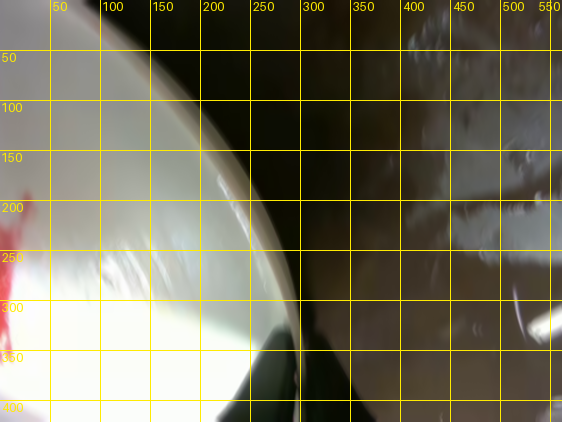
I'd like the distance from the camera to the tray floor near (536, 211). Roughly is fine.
7 cm
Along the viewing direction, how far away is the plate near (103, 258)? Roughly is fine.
11 cm
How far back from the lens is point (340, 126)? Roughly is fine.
8 cm
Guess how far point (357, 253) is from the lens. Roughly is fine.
9 cm
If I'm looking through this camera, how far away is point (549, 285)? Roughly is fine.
8 cm
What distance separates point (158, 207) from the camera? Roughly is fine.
10 cm
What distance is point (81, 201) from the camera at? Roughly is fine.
10 cm
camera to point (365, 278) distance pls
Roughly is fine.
9 cm
